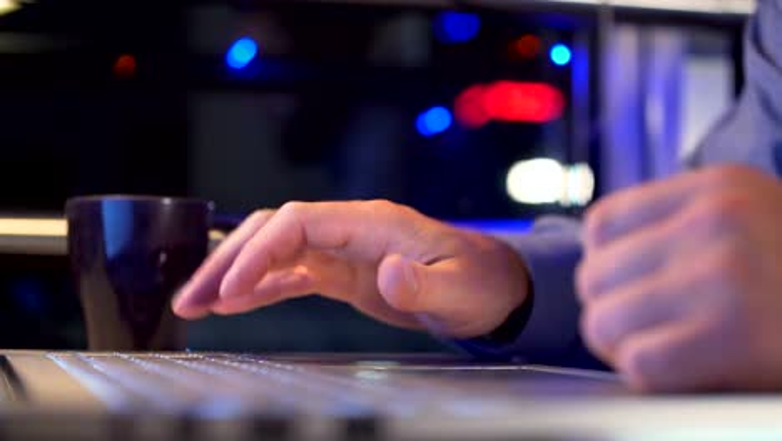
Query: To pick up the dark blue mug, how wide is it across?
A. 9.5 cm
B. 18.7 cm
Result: A
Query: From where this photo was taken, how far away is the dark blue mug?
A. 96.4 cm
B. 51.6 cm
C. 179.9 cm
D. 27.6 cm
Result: A
